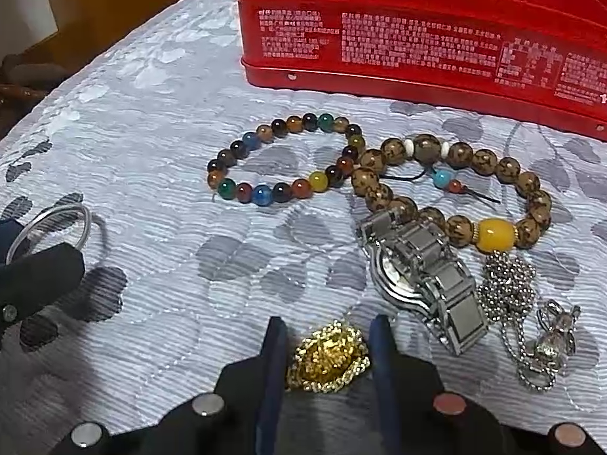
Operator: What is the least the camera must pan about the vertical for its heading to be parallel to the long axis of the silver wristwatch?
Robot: Roughly 25 deg.
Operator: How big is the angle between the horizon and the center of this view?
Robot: Roughly 50 deg.
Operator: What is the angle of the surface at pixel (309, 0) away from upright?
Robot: Roughly 1 deg.
